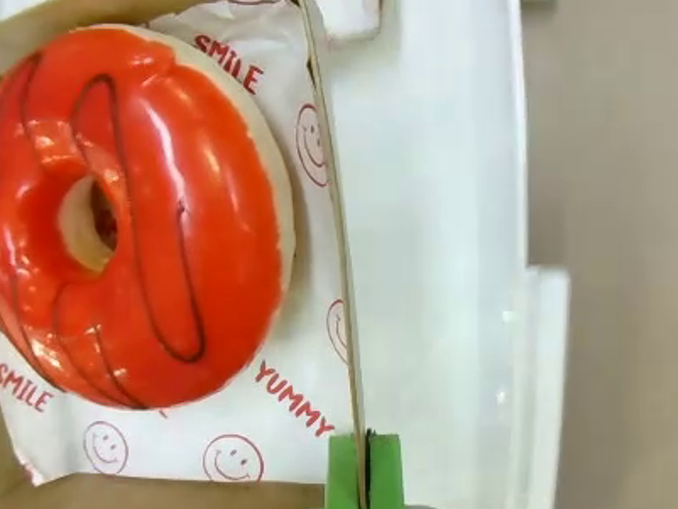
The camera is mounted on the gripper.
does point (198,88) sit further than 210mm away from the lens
No
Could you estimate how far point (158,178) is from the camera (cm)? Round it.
11
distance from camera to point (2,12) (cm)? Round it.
29
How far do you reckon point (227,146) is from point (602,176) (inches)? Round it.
7
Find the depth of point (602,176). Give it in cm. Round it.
23
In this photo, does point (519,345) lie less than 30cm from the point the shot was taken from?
Yes
